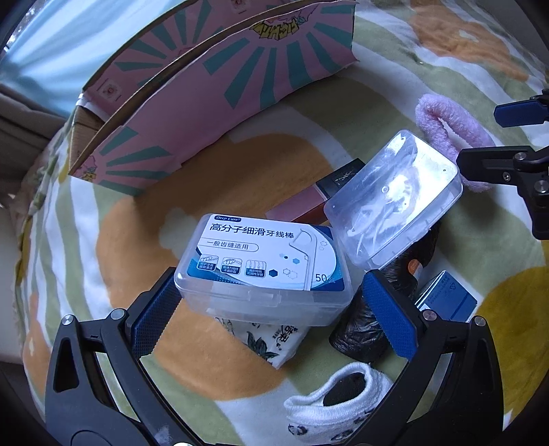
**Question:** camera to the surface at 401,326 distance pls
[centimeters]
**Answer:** 6.7 centimeters.

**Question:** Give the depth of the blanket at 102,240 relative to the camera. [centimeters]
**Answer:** 21.0 centimeters.

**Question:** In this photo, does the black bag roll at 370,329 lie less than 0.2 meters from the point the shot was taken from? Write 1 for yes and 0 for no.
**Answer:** 1

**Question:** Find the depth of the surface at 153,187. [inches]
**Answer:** 8.4 inches.

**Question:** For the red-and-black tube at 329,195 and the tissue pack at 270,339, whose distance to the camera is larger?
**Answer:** The red-and-black tube.

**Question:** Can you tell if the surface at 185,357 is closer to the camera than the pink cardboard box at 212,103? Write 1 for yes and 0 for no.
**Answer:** 1

